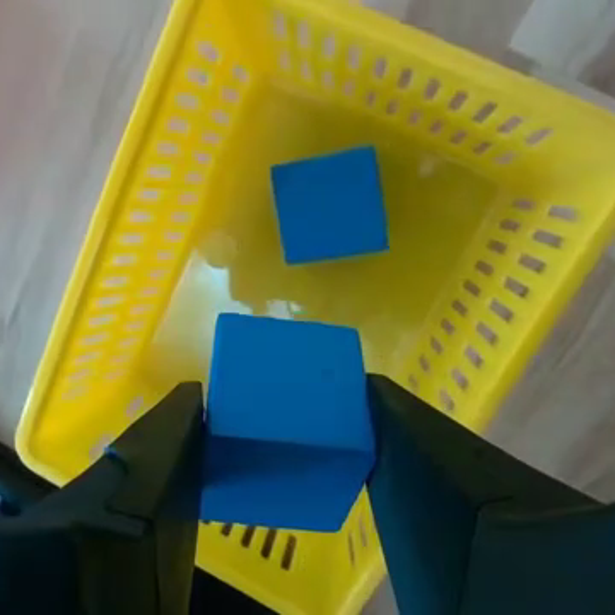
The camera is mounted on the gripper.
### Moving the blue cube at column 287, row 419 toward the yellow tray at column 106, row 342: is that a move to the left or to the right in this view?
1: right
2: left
2

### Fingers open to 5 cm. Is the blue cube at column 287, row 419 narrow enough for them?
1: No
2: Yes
2

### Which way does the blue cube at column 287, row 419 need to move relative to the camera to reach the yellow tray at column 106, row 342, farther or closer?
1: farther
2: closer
1

